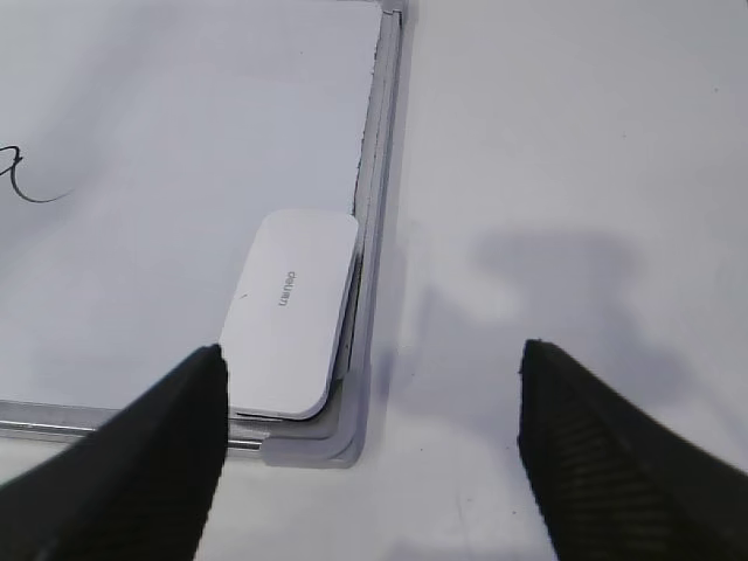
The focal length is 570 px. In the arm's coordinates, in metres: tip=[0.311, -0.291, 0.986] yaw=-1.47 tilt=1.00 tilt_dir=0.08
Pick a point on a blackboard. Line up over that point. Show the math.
Blackboard: at (174, 152)
Where the gripper would land: (351, 523)
Error right in the image ≈ -0.135 m
Error up in the image ≈ 0.261 m
Image right, in the arm's axes = (cos(yaw), sin(yaw)) = (cos(-1.47), sin(-1.47)) = (0.101, -0.995)
Image up, in the arm's axes = (-sin(yaw), cos(yaw)) = (0.995, 0.101)
Move = error right × image right + error up × image up = -0.135 × (0.101, -0.995) + 0.261 × (0.995, 0.101) = (0.246, 0.161) m
New position = tip + move = (0.311, -0.291) + (0.246, 0.161) = (0.557, -0.130) m
Length of the move = √(0.246² + 0.161²) = 0.294 m
Already lined up (within 0.02 m)? 0.294 ≥ 0.02, so no
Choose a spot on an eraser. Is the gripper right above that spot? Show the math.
Eraser: at (289, 311)
Where the gripper would land: (351, 523)
Error right in the image ≈ -0.035 m
Error up in the image ≈ 0.099 m
Image right, in the arm's axes = (cos(yaw), sin(yaw)) = (cos(-1.47), sin(-1.47)) = (0.101, -0.995)
Image up, in the arm's axes = (-sin(yaw), cos(yaw)) = (0.995, 0.101)
Move = error right × image right + error up × image up = -0.035 × (0.101, -0.995) + 0.099 × (0.995, 0.101) = (0.095, 0.045) m
New position = tip + move = (0.311, -0.291) + (0.095, 0.045) = (0.406, -0.246) m
Length of the move = √(0.095² + 0.045²) = 0.105 m
Lined up (within 0.02 m)? 0.105 ≥ 0.02, so no
